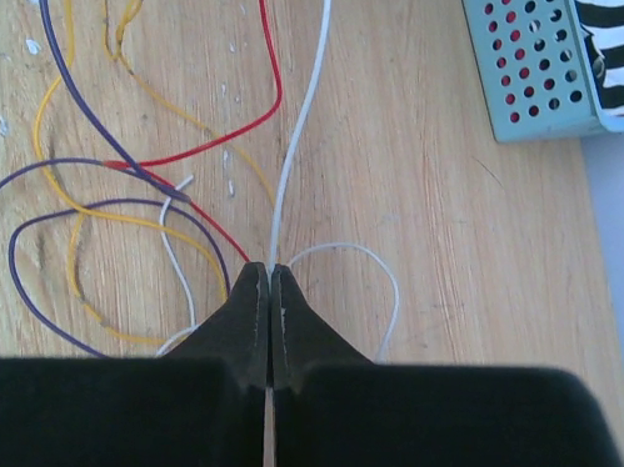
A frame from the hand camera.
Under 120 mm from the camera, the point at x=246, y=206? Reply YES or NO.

NO

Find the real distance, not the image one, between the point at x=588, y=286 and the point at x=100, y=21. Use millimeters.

My estimate is 453 mm.

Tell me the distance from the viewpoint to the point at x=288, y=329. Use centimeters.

Estimated at 9.3 cm.

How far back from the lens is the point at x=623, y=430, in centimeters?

46.5 cm, roughly.

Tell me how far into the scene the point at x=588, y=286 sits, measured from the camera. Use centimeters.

Approximately 46.4 cm.

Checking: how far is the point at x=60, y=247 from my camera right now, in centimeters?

Depth: 20.0 cm.

